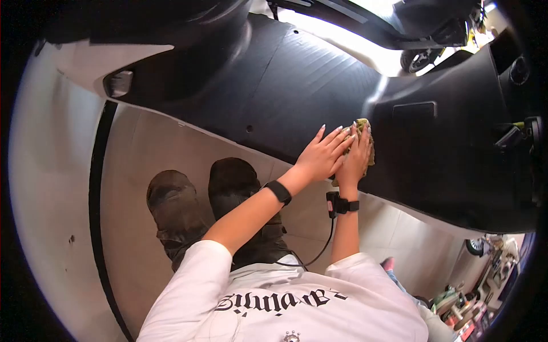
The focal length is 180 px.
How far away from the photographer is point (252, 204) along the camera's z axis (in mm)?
340

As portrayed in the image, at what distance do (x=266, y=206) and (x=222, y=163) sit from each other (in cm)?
24.0

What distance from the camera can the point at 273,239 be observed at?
0.466m

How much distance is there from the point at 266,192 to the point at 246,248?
182mm

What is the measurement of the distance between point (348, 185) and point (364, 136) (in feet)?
0.422

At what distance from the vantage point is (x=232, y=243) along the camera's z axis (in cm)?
30.1

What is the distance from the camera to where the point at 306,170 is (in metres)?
0.376

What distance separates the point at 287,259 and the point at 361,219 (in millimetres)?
520

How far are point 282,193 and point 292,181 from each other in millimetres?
36

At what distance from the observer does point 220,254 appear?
260mm

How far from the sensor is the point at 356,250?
37.2 centimetres

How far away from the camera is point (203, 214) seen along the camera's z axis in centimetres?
41.2

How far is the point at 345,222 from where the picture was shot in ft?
1.231

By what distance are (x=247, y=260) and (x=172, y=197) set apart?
0.246 meters

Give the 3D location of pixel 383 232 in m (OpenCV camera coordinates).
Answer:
(0.608, 0.405, 0.814)

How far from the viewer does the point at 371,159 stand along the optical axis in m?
0.406

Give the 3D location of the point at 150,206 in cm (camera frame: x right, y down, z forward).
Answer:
(-30.9, 10.9, 33.7)

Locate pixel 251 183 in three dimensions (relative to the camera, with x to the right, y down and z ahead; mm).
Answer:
(-74, 61, 498)
